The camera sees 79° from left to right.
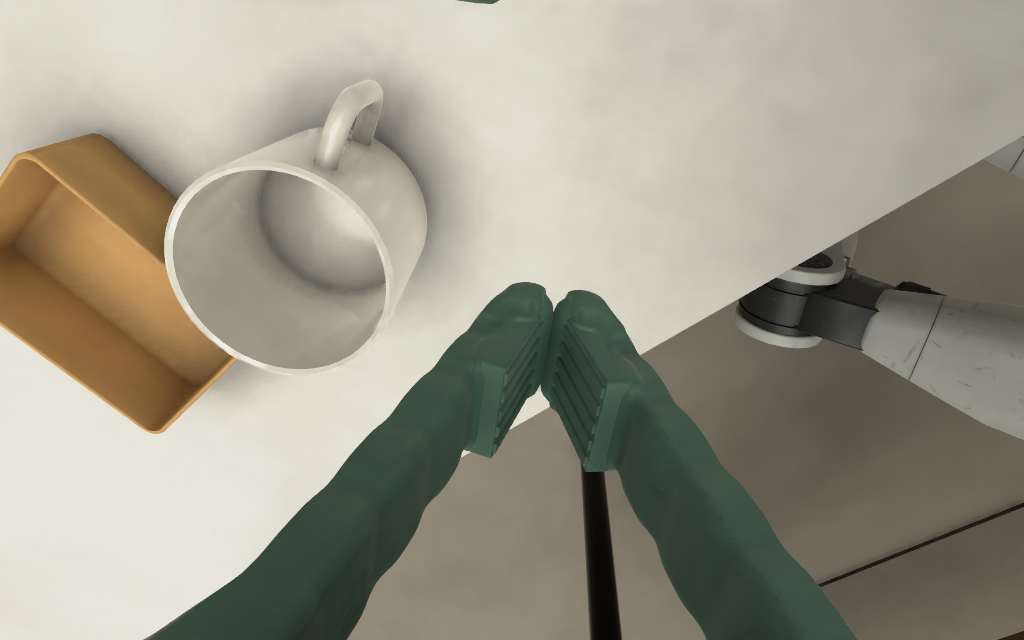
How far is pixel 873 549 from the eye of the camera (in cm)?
146.6

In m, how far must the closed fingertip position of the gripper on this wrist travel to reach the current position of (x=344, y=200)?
0.143

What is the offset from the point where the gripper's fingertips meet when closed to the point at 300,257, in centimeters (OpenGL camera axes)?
(-14.3, 4.4, -21.9)

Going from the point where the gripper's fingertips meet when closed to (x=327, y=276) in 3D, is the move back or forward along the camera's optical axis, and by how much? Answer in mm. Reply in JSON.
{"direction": "forward", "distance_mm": 223}

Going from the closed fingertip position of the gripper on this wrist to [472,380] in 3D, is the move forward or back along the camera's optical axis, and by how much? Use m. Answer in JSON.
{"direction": "back", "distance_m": 0.043}

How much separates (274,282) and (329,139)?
0.129m

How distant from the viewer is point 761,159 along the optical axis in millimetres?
356

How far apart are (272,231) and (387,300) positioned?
13.4 centimetres

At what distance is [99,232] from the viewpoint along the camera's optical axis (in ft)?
1.310

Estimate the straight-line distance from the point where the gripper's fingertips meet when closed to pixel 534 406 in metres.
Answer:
0.272

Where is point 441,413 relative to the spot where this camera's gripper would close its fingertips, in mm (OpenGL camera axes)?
(-23, -13, 57)

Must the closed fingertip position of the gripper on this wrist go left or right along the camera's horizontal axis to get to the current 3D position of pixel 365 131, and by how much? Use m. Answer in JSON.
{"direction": "left", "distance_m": 0.088}

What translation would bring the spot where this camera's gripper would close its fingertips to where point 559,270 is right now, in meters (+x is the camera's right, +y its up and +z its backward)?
(0.020, 0.036, -0.218)

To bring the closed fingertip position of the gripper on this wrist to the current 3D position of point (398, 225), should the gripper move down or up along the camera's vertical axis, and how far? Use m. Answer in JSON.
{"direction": "up", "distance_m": 0.052}

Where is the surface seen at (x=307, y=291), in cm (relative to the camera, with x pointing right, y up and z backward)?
(-12.7, 1.8, -39.0)

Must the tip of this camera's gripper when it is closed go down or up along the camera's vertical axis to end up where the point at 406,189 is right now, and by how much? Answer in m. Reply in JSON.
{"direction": "up", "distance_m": 0.077}

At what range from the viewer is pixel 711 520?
0.105 meters

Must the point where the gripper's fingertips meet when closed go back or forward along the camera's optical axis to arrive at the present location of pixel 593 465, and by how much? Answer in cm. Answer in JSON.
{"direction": "back", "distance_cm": 3.2}

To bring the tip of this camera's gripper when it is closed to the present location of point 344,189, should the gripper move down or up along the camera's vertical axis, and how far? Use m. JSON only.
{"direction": "up", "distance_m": 0.063}

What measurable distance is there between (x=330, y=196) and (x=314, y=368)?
0.374ft
